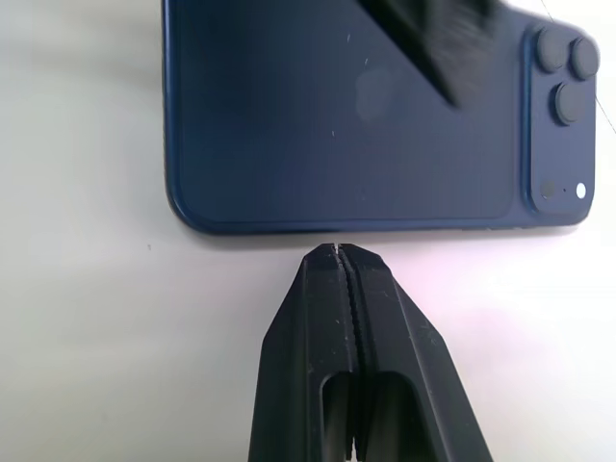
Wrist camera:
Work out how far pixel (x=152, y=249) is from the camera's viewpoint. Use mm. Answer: The camera is 100 millimeters from pixel (x=152, y=249).
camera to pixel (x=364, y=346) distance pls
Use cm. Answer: Looks like 6.0 centimeters.
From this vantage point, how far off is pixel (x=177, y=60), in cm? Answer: 10.1 centimeters.
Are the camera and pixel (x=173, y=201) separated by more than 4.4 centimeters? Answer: yes
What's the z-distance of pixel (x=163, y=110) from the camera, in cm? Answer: I'd say 10.6 centimeters.
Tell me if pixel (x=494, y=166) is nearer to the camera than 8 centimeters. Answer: no
